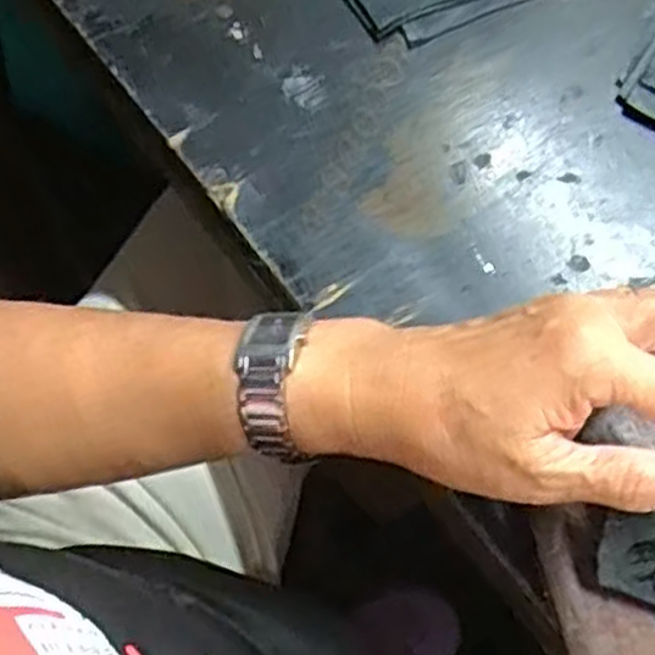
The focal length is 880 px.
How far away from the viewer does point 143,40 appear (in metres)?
0.430

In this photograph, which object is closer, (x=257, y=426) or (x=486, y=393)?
(x=486, y=393)

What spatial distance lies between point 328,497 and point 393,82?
70.2 centimetres

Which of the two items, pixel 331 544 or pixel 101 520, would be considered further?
pixel 331 544

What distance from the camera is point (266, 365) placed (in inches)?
12.56

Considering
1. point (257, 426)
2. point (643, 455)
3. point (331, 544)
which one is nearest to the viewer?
point (643, 455)

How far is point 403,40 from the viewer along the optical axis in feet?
1.348

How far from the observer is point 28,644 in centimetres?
23.1

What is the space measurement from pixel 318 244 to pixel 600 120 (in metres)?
0.142

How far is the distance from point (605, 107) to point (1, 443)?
0.292 m

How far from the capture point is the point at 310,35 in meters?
0.418

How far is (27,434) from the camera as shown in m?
0.334

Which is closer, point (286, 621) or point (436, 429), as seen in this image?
point (436, 429)

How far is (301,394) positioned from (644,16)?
0.256 metres

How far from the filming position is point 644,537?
305mm

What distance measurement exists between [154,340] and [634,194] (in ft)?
0.709

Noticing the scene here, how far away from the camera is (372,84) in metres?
0.407

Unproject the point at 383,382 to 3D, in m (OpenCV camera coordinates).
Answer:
(0.020, 0.019, 0.309)

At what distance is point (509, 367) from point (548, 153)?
14.0cm

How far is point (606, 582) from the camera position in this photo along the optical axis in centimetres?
30.7

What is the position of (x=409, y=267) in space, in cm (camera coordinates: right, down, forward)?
(3.6, -2.6, 38.0)

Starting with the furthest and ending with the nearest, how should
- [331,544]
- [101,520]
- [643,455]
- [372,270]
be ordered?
[331,544] > [101,520] > [372,270] > [643,455]

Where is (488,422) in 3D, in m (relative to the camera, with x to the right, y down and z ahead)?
(0.054, 0.032, 0.290)
